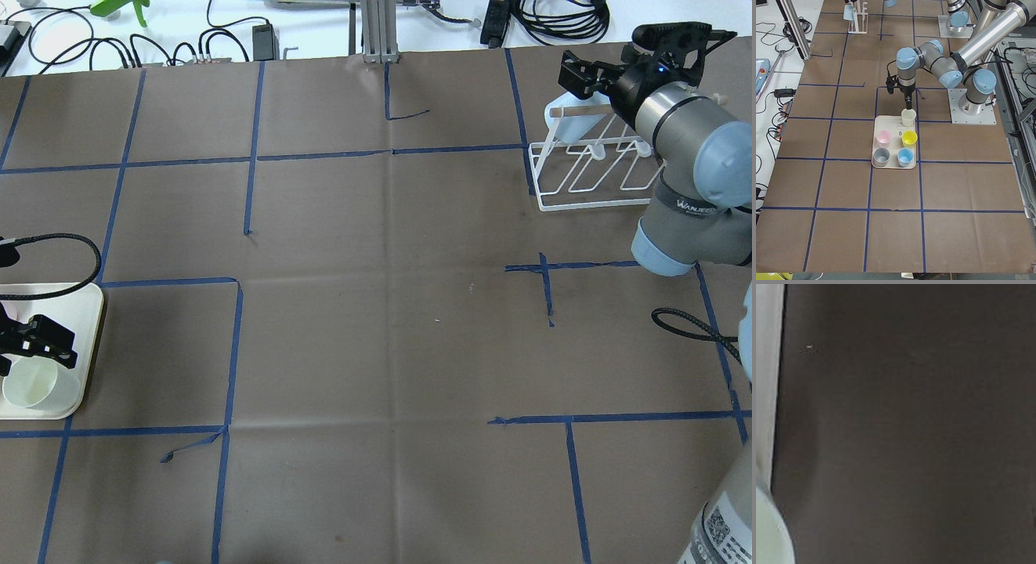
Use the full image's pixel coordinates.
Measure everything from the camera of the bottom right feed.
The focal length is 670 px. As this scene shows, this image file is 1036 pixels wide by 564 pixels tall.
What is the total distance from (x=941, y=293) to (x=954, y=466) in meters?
0.074

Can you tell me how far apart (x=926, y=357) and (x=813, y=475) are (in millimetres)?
69

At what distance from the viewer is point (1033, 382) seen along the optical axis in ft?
0.959

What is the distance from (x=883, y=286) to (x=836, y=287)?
0.062 feet

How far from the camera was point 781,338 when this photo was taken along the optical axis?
0.860ft

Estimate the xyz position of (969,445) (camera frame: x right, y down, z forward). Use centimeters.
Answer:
(3.0, 0.9, 29.4)

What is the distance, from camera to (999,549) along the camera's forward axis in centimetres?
31.0

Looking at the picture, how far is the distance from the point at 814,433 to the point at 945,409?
0.184ft

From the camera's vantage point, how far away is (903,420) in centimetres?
28.5

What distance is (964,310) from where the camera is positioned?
10.92 inches

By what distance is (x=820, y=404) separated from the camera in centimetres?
27.5

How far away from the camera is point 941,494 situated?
297 millimetres

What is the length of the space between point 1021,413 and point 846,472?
0.078 m

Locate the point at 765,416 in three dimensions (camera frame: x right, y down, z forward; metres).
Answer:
(-0.053, -0.003, 0.268)

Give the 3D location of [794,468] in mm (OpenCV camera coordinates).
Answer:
(-43, 19, 280)

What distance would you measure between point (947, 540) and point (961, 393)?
67 millimetres

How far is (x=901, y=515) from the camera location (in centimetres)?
29.6

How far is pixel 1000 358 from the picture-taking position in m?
0.286
